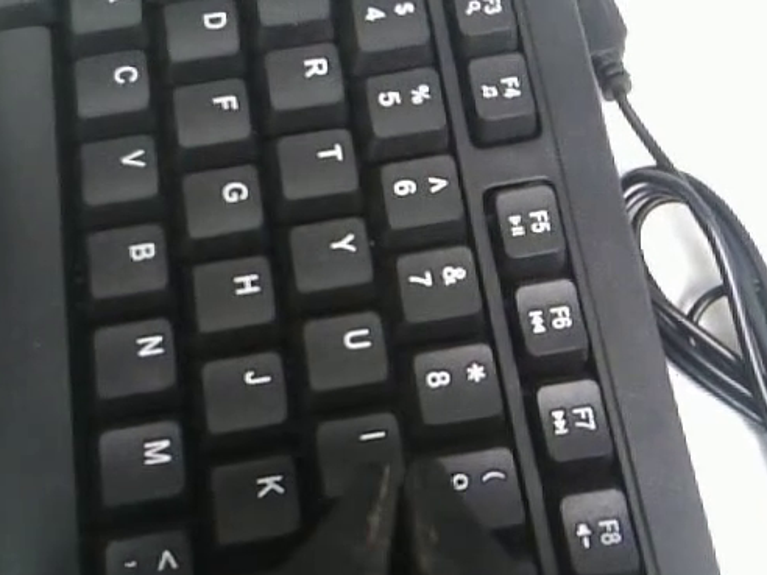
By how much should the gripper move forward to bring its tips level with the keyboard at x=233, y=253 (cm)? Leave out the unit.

4.1

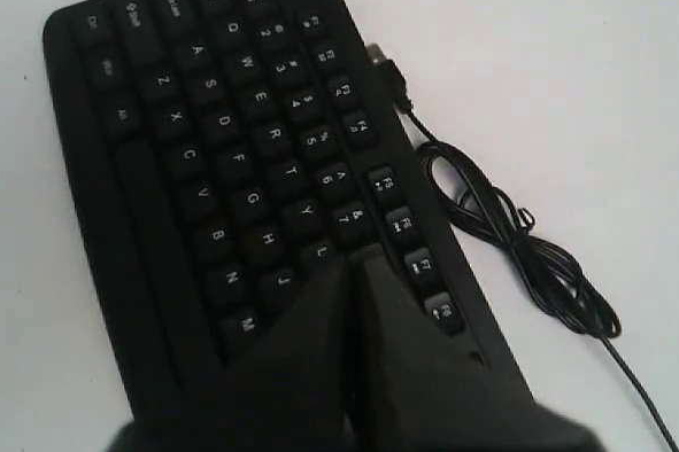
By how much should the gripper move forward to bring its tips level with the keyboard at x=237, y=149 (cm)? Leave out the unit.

13.2

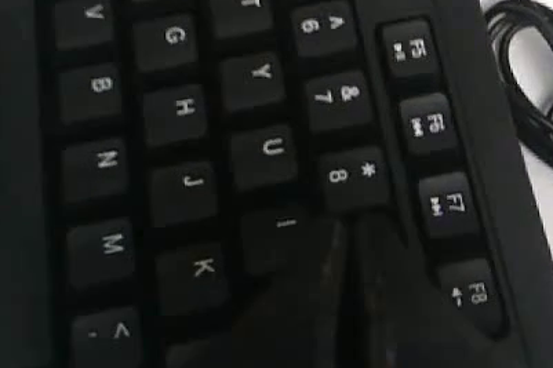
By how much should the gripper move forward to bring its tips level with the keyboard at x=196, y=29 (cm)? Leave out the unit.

6.0

